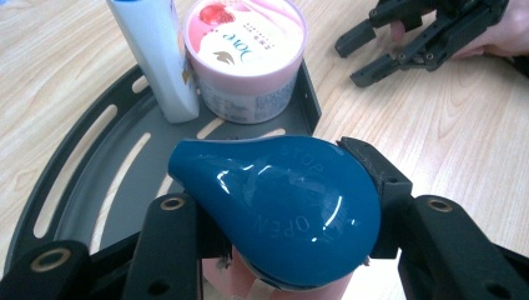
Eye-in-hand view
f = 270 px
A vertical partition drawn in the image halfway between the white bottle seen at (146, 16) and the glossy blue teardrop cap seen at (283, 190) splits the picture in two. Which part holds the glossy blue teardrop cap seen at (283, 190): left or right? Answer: right
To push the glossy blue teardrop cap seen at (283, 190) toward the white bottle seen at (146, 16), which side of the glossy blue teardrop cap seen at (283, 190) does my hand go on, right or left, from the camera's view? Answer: right
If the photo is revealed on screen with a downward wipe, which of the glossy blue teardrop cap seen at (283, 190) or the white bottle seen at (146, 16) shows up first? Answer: the white bottle
